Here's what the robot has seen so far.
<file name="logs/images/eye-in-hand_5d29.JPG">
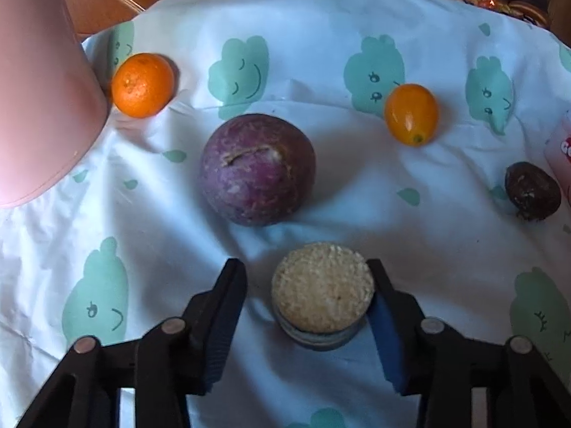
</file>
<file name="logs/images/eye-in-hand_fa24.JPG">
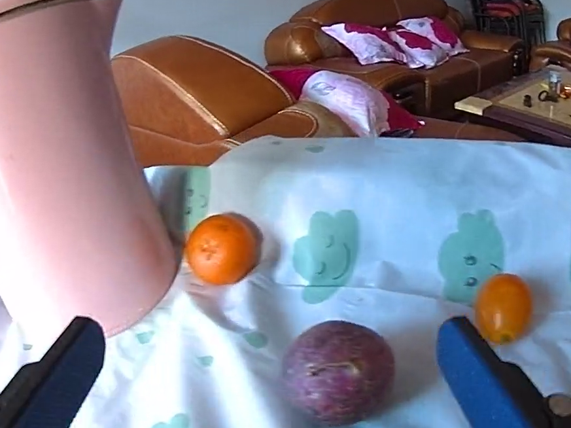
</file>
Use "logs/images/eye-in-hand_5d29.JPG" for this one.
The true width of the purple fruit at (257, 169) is five centimetres.
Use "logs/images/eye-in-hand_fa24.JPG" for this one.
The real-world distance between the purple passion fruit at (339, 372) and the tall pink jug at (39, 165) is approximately eighteen centimetres.
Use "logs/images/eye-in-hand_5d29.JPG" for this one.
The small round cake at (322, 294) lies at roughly ten centimetres from the camera.
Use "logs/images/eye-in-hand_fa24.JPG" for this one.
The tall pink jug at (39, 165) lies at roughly nineteen centimetres from the camera.
